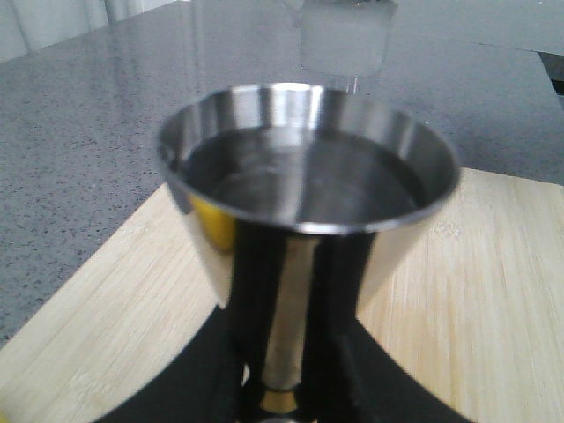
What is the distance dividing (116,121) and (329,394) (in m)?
0.389

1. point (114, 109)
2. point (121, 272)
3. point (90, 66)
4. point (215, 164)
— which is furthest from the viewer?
point (90, 66)

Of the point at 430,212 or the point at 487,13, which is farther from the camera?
the point at 487,13

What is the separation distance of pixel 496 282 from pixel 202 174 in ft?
0.678

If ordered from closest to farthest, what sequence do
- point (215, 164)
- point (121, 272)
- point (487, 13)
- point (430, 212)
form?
point (430, 212)
point (215, 164)
point (121, 272)
point (487, 13)

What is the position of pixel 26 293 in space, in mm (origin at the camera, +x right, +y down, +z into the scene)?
(-138, 54, 237)

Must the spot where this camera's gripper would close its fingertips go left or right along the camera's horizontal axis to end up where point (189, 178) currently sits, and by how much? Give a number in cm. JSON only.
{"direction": "left", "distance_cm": 1.8}

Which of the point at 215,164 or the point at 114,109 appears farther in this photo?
the point at 114,109

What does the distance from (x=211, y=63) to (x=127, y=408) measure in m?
0.534

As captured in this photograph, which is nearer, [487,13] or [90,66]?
[90,66]

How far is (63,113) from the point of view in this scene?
1.369 ft

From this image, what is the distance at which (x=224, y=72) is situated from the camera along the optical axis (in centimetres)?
53.5

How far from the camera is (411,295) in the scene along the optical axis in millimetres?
229

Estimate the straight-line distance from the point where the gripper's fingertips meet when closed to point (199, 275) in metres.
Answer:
0.124

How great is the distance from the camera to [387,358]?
0.081 metres

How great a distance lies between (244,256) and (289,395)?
0.050 metres

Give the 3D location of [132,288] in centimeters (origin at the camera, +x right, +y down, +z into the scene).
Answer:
(-7.6, 4.8, 22.1)

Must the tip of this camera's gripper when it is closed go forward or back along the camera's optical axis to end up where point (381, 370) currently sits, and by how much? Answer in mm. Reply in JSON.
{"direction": "back", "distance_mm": 40}

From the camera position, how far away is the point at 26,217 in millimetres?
288

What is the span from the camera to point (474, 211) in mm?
293

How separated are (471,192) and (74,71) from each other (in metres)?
0.443

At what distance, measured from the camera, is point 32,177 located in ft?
1.072

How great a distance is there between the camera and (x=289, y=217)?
4.17 inches

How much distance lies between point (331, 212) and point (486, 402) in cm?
13.6

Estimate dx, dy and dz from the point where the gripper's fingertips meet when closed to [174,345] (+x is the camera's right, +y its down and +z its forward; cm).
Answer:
(-4.8, 3.5, 7.9)

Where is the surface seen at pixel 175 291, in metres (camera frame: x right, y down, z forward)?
(-0.054, 0.049, 0.221)

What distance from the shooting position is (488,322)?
217mm
